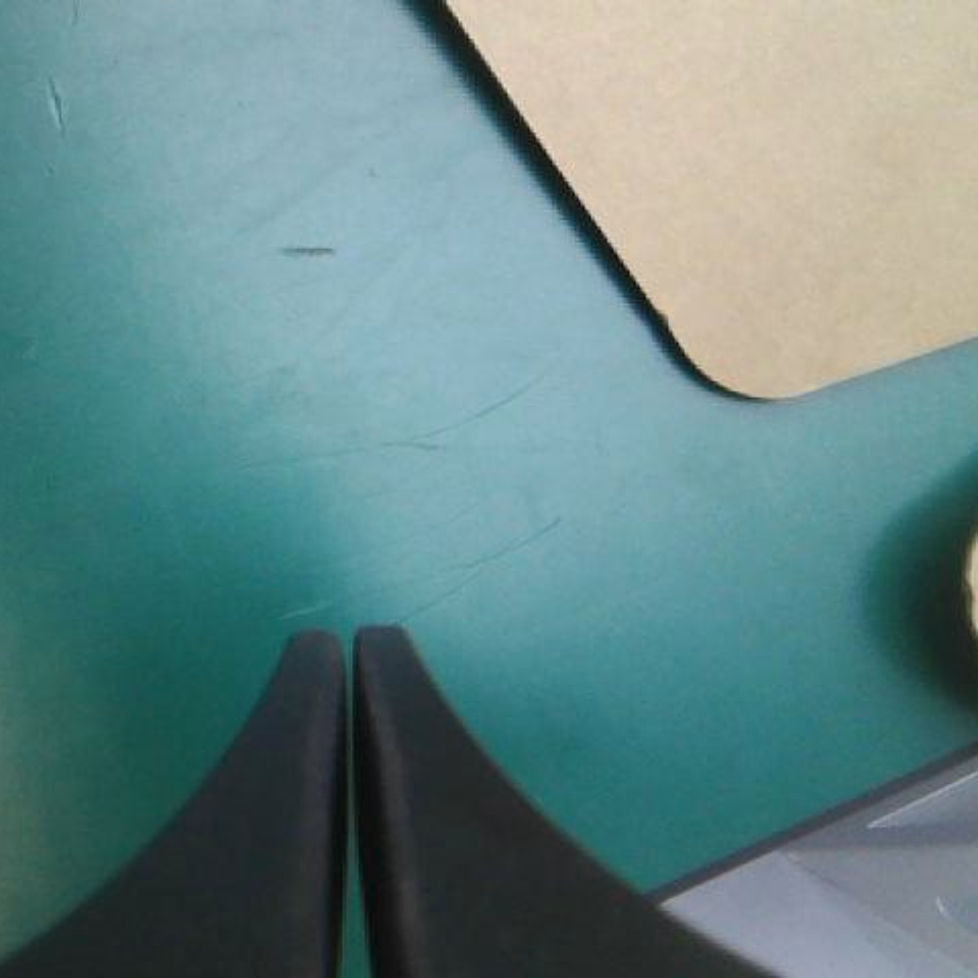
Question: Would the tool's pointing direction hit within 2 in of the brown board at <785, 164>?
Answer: No

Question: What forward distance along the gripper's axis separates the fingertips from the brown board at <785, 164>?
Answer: About 9.4 cm

